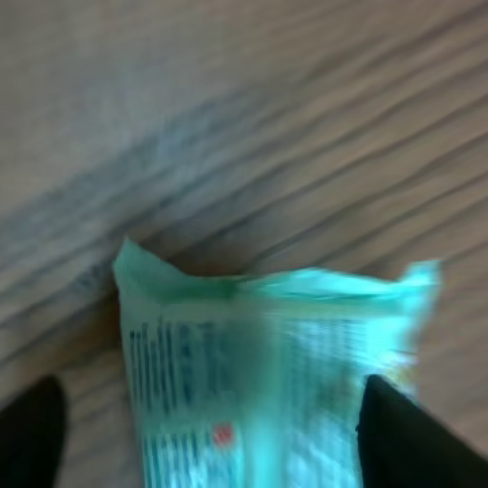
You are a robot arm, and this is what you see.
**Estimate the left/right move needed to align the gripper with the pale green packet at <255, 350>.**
right by 1.3 cm

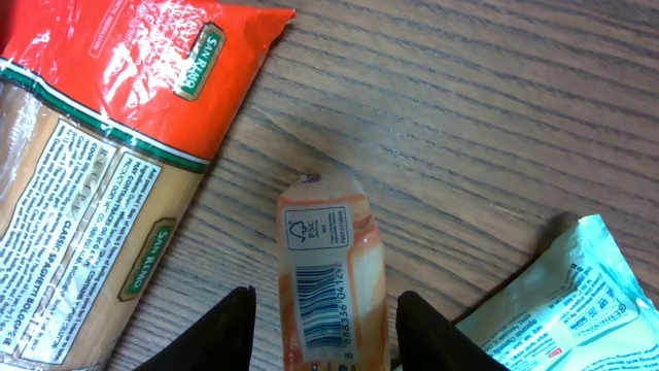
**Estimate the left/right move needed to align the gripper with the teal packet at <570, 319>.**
right by 8.4 cm

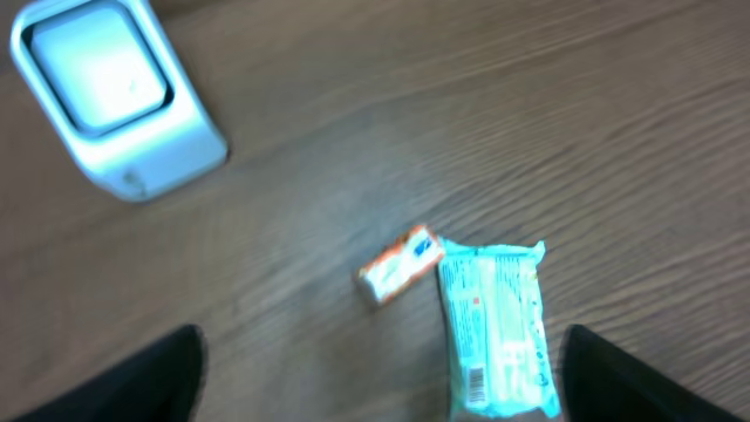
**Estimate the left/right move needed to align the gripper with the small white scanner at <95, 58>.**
left by 18.7 cm

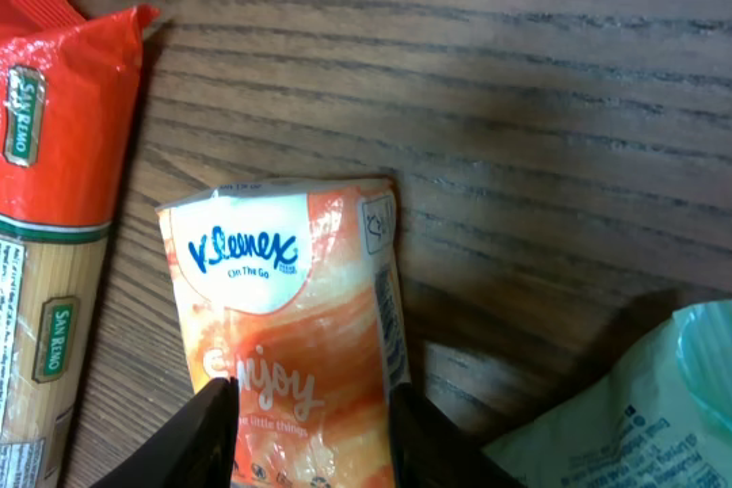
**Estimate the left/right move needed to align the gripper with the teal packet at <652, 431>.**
right by 5.7 cm

